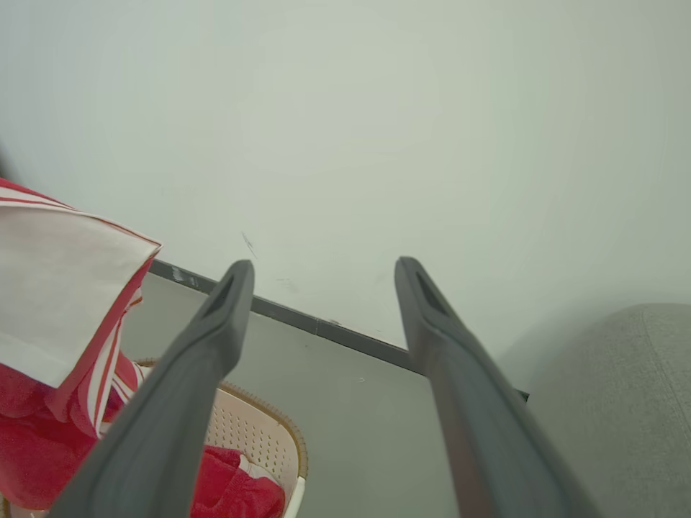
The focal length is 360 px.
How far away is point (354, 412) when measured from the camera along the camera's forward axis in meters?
0.608

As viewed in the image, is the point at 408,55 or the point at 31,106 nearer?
the point at 408,55

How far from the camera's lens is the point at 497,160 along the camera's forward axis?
0.434 metres

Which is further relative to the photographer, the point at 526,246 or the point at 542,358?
the point at 542,358

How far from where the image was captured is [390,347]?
26.46 inches

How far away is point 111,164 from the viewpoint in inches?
25.88

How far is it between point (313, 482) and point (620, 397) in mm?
390

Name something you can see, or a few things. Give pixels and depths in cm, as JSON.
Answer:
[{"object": "sofa", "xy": [658, 403], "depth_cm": 30.4}]

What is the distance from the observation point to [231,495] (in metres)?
0.446

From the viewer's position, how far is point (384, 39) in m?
0.399

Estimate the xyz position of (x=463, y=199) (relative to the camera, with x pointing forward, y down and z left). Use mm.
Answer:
(473, -77, -149)

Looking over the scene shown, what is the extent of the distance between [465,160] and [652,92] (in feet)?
0.577

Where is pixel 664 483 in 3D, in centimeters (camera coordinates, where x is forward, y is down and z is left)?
(26.3, 15.8, -22.4)

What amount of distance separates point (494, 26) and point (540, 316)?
376mm

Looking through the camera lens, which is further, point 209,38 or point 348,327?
point 348,327

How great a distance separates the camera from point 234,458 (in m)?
0.485

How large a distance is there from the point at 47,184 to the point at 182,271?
15.92 inches

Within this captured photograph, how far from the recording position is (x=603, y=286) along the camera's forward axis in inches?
18.70
